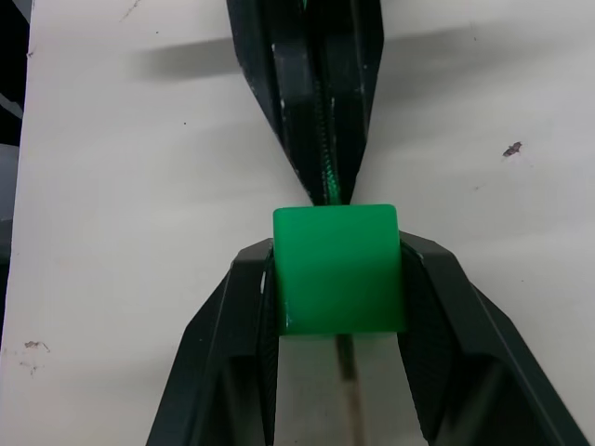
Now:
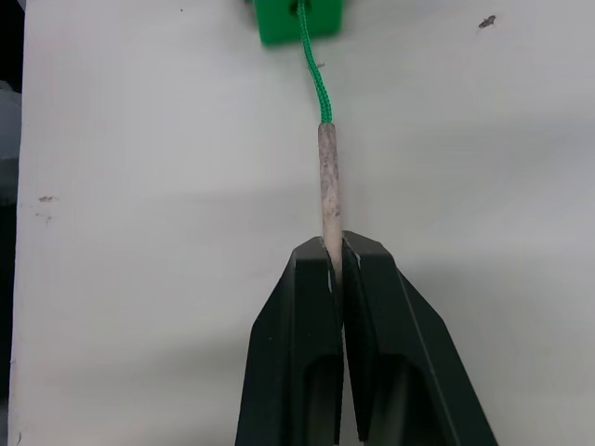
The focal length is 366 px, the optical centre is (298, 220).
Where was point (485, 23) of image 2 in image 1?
[510, 151]
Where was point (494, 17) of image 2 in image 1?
[519, 144]
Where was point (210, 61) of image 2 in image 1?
[213, 183]
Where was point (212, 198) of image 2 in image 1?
hidden
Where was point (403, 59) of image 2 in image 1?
[421, 191]
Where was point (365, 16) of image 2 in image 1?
[381, 136]
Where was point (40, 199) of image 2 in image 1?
[26, 344]
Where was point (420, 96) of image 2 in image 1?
[440, 236]
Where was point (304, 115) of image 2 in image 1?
hidden
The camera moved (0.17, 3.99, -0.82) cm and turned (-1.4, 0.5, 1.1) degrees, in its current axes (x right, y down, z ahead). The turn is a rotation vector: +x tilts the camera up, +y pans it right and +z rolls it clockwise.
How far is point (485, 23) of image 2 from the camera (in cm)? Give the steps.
Same point in image 1: (510, 151)
Lens distortion: small
With the camera's turn undone = (510, 151) rotated by (1.4, -0.5, -1.1) degrees = (505, 138)
Disparity in y = 138 - 23 = 115 px
Pixels from centre = 138 - 220 = -82 px
Depth = (focal length * move down - pixels from centre * move ahead) / disparity = (366 * 3.99 - (-82) * (-0.82)) / 115 = (1460.34 - 67.24) / 115 = 1393.1 / 115 = 12.1 cm
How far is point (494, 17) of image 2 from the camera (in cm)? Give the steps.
Same point in image 1: (519, 144)
Lens distortion: small
With the camera's turn undone = (519, 144) rotated by (1.4, -0.5, -1.1) degrees = (514, 131)
Disparity in y = 131 - 17 = 114 px
Pixels from centre = 131 - 220 = -89 px
Depth = (focal length * move down - pixels from centre * move ahead) / disparity = (366 * 3.99 - (-89) * (-0.82)) / 114 = (1460.34 - 72.98) / 114 = 1387.36 / 114 = 12.2 cm
